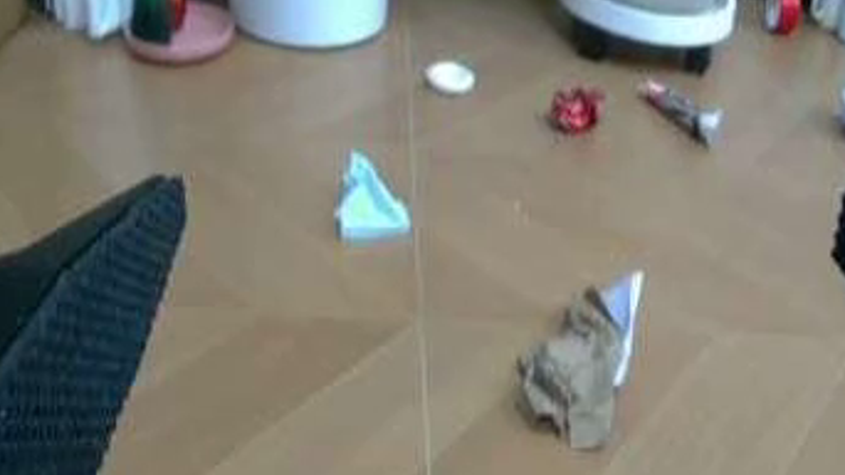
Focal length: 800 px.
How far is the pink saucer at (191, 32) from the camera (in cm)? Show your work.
Physical size ≈ 20.8 cm
Edges: (136, 56), (230, 17)
Apparent size = √((230 − 136)² + (56 − 17)²) = 102 px
Distance = focal length × physical size ÷ apparent size = 800 × 20.8 ÷ 102 = 163.1 cm
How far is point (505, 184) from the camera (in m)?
1.296
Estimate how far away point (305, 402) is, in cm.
89.5
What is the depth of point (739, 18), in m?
2.032
